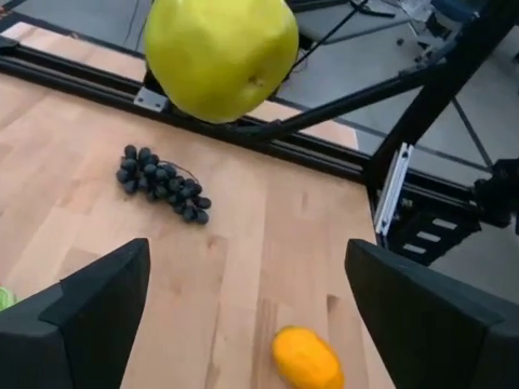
If the photo is trimmed a little at a time from the bottom, which of the yellow lemon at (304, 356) or the yellow-green round fruit at (220, 42) gets cut off first? the yellow lemon
Someone behind the camera is looking at the yellow lemon. Which way should they turn their head to see the yellow-green round fruit at (220, 42), right or left? left
Asked to hand over the right-hand one of the two as seen in the picture, which would you give, the yellow lemon or the yellow-green round fruit at (220, 42)? the yellow lemon
Rebuilding this photo as paper cutout layers, should the yellow-green round fruit at (220, 42) be placed behind the yellow lemon? no
If the rule is 'grab the yellow-green round fruit at (220, 42) unless it is farther from the camera than the yellow lemon', should the yellow-green round fruit at (220, 42) be grabbed? yes
With y measured downward from the top of the image, whose center has the lower y number, the yellow-green round fruit at (220, 42) or the yellow lemon? the yellow-green round fruit
